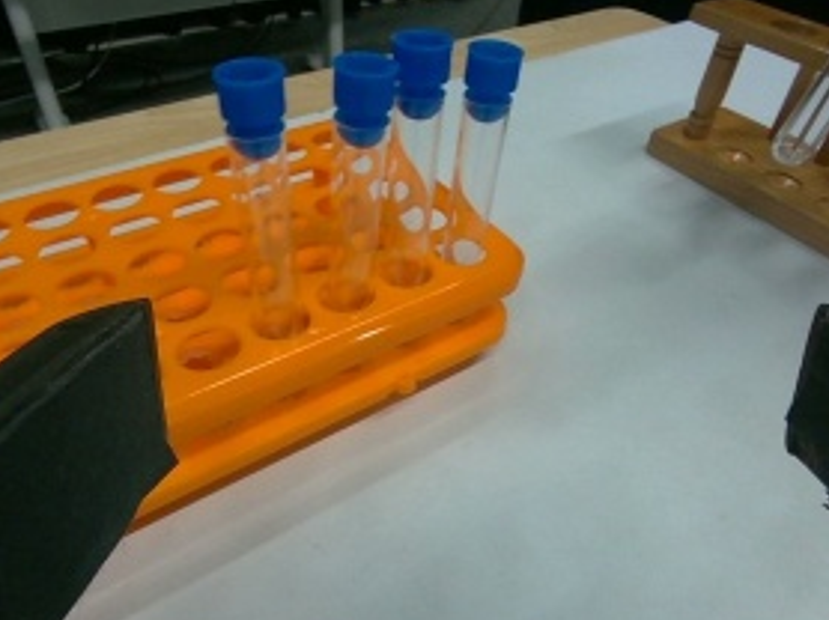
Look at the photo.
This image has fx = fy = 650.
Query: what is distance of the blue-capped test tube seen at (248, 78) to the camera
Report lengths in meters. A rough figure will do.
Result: 0.15
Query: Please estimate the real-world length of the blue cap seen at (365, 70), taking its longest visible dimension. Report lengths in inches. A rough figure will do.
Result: 1
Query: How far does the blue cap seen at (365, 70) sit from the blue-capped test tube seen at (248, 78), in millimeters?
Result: 28
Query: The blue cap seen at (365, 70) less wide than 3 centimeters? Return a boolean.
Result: True
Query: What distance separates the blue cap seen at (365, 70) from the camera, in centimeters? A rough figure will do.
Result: 16
